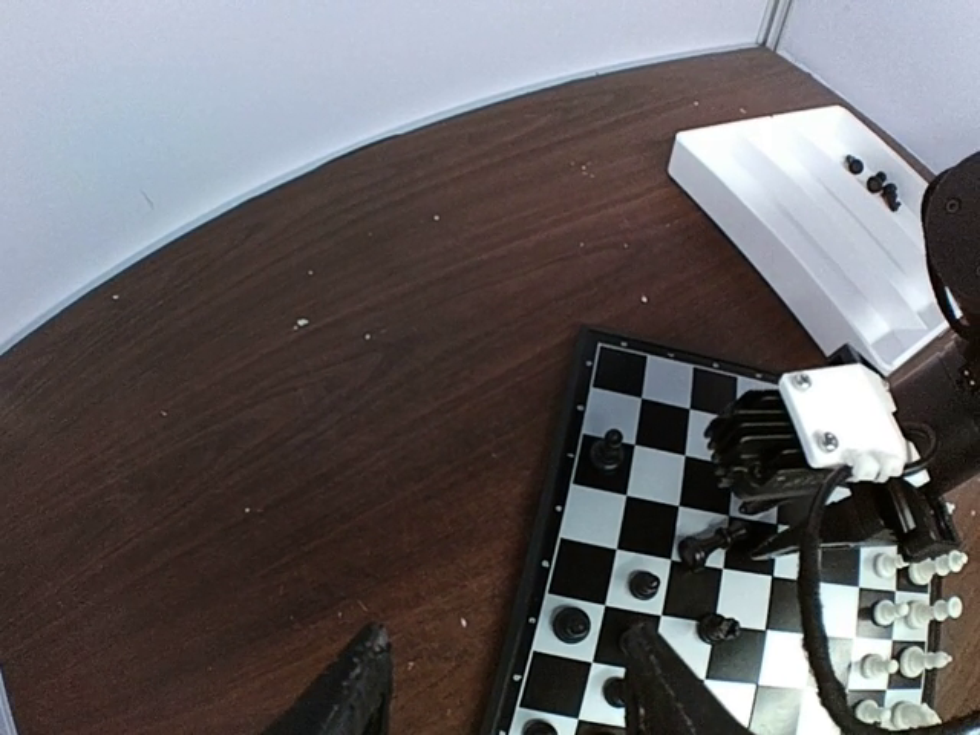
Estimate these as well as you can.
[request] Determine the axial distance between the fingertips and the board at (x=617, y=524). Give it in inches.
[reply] 6.1 inches
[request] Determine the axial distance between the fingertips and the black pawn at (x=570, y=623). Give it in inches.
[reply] 4.3 inches
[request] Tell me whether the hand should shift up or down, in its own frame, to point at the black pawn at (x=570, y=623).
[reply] down
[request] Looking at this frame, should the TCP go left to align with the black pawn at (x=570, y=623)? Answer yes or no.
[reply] no
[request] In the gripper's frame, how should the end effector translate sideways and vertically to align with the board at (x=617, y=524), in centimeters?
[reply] right 6.0 centimeters, then down 9.7 centimeters
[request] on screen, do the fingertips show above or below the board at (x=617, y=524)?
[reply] below
